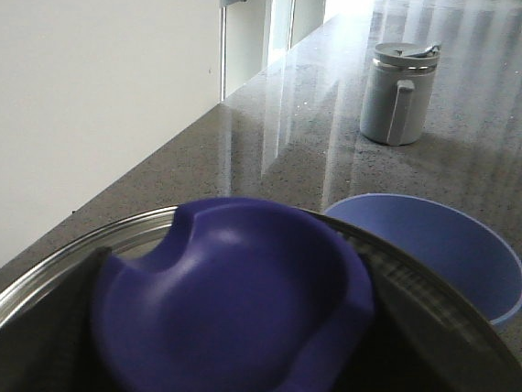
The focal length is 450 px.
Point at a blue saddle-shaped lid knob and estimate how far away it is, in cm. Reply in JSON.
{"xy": [250, 300], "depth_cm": 10.6}
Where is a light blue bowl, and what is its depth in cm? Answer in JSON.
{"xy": [450, 241], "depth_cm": 38.5}
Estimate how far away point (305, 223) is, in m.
0.116
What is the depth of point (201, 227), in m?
0.119
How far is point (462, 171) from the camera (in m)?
0.582
